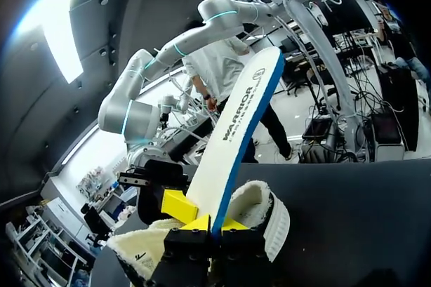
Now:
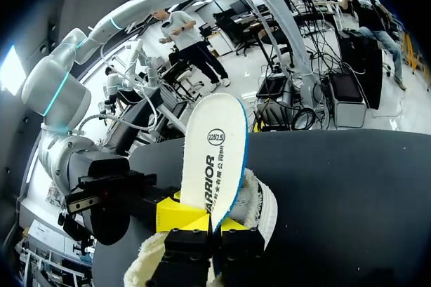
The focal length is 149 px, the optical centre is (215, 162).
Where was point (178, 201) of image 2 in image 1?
moved
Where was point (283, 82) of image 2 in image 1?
[329, 124]
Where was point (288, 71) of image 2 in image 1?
[333, 113]
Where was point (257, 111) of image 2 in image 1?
[302, 153]
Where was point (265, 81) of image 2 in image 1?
[312, 123]
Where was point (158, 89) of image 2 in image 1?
[209, 118]
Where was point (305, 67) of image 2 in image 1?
[349, 107]
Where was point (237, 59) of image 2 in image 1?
[288, 99]
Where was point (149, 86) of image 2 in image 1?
[201, 113]
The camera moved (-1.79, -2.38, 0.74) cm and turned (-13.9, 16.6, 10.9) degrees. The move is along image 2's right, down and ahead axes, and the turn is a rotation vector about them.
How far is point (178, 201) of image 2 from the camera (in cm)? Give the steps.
Same point in image 1: it moved, so can't triangulate
Depth ≈ 12.1 cm
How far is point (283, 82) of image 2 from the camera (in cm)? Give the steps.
Same point in image 1: (329, 124)
Lens distortion: too large to triangulate
Depth ≈ 87.4 cm
